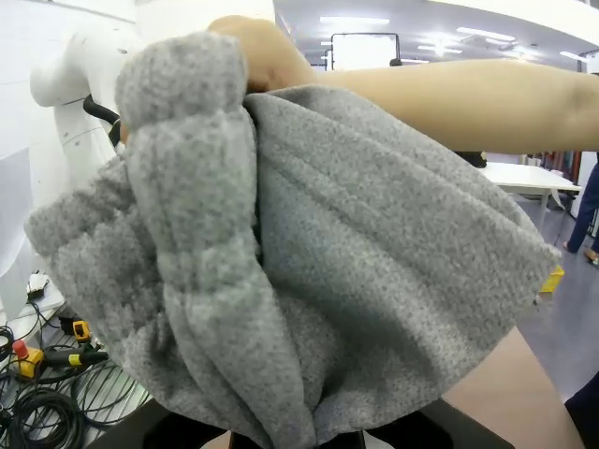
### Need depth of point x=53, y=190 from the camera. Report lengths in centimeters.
That's 269.1 centimeters.

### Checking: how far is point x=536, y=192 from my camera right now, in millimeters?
Looks like 1645 millimeters.

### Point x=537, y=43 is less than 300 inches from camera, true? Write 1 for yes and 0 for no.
1

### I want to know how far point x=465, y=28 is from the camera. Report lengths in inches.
162.9 inches, roughly.

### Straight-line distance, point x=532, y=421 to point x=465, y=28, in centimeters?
I'd say 558.3 centimeters.

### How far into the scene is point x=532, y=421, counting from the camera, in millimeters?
Estimated at 357 millimeters.

